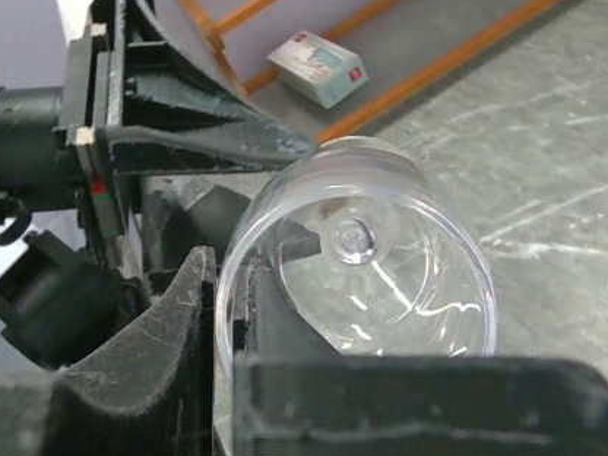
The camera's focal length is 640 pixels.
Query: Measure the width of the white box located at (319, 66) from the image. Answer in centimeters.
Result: 6.1 cm
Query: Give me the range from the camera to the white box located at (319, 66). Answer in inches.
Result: 25.3 in
